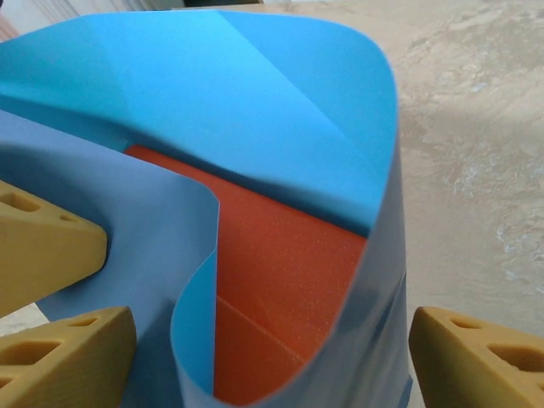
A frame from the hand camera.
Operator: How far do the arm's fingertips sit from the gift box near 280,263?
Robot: The gift box near 280,263 is 1.7 cm away.
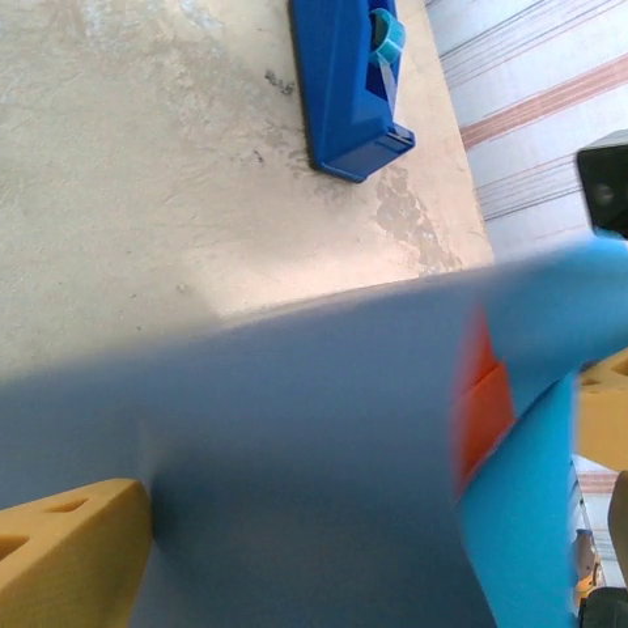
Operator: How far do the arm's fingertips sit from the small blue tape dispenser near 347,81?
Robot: The small blue tape dispenser near 347,81 is 34.7 cm away.
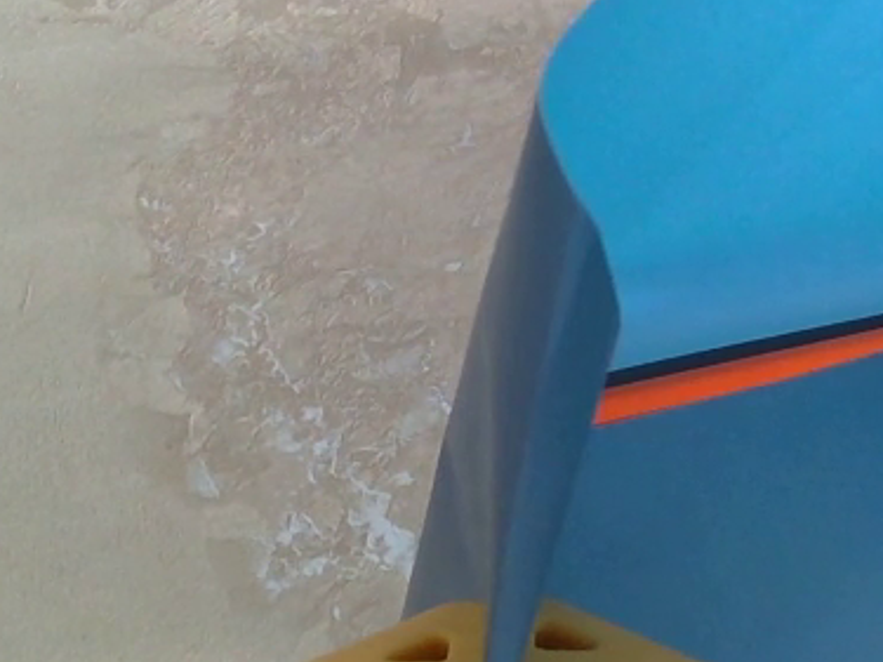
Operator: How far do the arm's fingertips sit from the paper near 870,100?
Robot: The paper near 870,100 is 7.8 cm away.
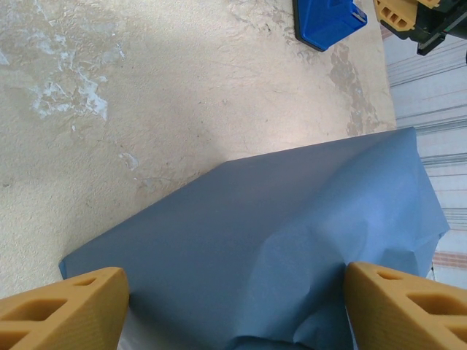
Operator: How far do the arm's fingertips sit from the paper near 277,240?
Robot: The paper near 277,240 is 2.1 cm away.
